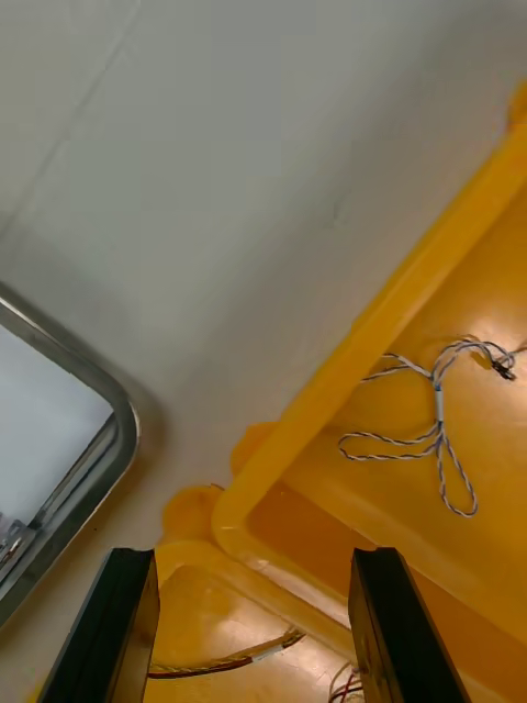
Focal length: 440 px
Q1. How far apart, point to point, are the spot at pixel 19,225 and the spot at pixel 24,550, in meters? Format: JSON
A1. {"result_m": 0.203}

Q2. Of the spot at pixel 19,225 and the spot at pixel 81,579, which sits deeper in the scene? Format: JSON
A2. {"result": "spot at pixel 81,579"}

Q3. Can you tell if the spot at pixel 87,67 is closer to the camera than the spot at pixel 24,550? Format: JSON
A3. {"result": true}

Q4. How far are the spot at pixel 408,70 and the spot at pixel 168,125 from each other, in meters? Format: JSON
A4. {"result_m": 0.128}

Q5. How far away from the viewer does the spot at pixel 168,125 sit, in meters? Format: JSON
A5. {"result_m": 0.227}

Q6. I'd like the distance from the camera to the spot at pixel 408,70. Measure in meters. Format: JSON
A6. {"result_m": 0.222}

Q7. How far away from the viewer does the spot at pixel 217,308 sit, in meters? Format: JSON
A7. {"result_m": 0.250}

